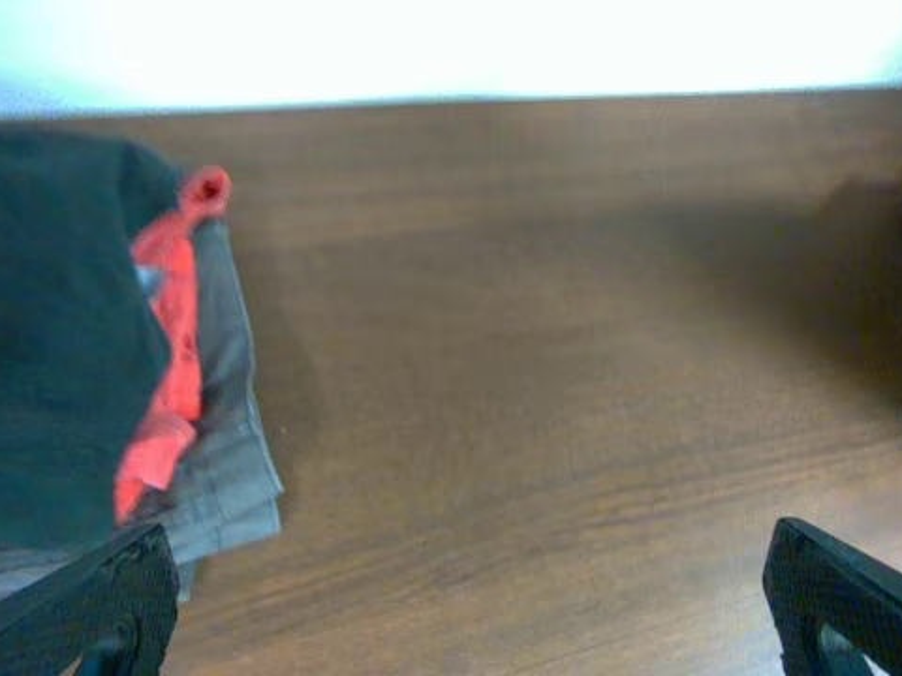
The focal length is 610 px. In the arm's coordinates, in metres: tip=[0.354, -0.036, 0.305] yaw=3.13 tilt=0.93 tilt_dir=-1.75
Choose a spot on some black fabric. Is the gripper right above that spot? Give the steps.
Black fabric: pixel (19, 348)
Where the gripper would land: (362, 613)
Gap right in the picture ~ -0.175 m
Gap up in the picture ~ 0.108 m
Picture right, in the arm's axes = (cos(yaw), sin(yaw)) = (cos(3.13), sin(3.13)) = (-1.000, 0.012)
Picture up, in the arm's axes = (-sin(yaw), cos(yaw)) = (-0.012, -1.000)
Move = gap right * picture right + gap up * picture up = -0.175 * (-1.000, 0.012) + 0.108 * (-0.012, -1.000) = (0.174, -0.110) m
Goal = tip + move = (0.354, -0.036) + (0.174, -0.110) = (0.528, -0.146) m
Length of the move = sqrt(0.174**2 + (-0.110)**2) = 0.206 m
Lined up (within 0.02 m)? 0.206 >= 0.02, so no
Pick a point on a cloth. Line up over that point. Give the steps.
Cloth: pixel (162, 252)
Where the gripper would land: (362, 613)
Gap right in the picture ~ -0.148 m
Gap up in the picture ~ 0.208 m
Picture right, in the arm's axes = (cos(yaw), sin(yaw)) = (cos(3.13), sin(3.13)) = (-1.000, 0.012)
Picture up, in the arm's axes = (-sin(yaw), cos(yaw)) = (-0.012, -1.000)
Move = gap right * picture right + gap up * picture up = -0.148 * (-1.000, 0.012) + 0.208 * (-0.012, -1.000) = (0.146, -0.210) m
Goal = tip + move = (0.354, -0.036) + (0.146, -0.210) = (0.500, -0.246) m
Length of the move = sqrt(0.146**2 + (-0.210)**2) = 0.256 m
Lined up to begin with (within 0.02 m)? 0.256 >= 0.02, so no
